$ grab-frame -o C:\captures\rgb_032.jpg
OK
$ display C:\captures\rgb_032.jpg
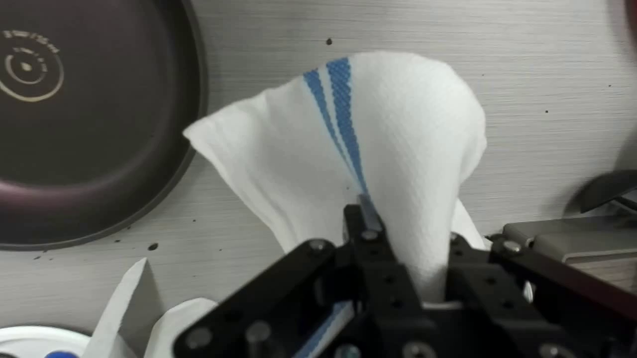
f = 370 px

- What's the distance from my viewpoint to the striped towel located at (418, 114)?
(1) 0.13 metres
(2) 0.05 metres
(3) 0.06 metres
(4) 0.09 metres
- 1
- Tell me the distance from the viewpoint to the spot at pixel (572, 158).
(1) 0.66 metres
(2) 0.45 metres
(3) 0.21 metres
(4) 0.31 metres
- 2
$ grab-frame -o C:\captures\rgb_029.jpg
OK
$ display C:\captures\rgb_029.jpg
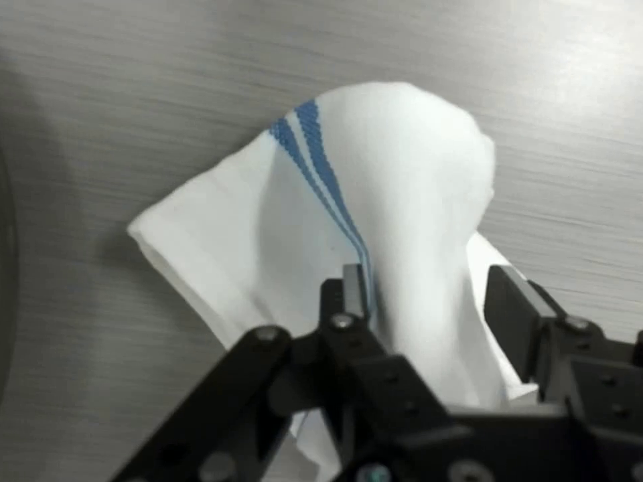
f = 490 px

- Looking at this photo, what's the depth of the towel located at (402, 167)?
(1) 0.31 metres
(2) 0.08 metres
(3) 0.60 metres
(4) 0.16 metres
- 4
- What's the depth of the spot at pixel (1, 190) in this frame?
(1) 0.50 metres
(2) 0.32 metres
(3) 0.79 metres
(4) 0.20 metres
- 4
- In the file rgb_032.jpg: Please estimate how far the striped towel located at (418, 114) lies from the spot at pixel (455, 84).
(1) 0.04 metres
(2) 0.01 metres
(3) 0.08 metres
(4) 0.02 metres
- 4
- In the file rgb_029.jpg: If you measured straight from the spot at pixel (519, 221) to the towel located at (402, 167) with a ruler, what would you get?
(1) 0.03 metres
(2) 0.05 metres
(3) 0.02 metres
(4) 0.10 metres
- 4
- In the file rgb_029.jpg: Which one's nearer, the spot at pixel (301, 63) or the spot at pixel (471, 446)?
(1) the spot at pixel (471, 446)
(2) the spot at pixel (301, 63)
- 1
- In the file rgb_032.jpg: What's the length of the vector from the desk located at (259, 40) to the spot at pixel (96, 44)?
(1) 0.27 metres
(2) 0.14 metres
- 2
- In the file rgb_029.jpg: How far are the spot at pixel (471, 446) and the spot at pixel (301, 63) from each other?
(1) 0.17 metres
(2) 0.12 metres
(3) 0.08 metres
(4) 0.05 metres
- 1
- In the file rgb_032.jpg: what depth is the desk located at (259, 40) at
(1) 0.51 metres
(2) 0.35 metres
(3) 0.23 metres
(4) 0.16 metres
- 2
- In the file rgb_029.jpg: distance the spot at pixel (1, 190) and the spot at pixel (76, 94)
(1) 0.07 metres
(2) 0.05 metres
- 2
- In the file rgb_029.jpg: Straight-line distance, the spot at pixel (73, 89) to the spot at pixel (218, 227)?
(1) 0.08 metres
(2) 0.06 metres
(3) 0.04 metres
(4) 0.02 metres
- 1
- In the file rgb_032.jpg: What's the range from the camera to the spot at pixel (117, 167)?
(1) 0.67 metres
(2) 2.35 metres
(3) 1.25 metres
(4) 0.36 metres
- 4
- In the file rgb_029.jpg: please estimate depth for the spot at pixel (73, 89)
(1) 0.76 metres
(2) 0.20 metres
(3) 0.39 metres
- 2
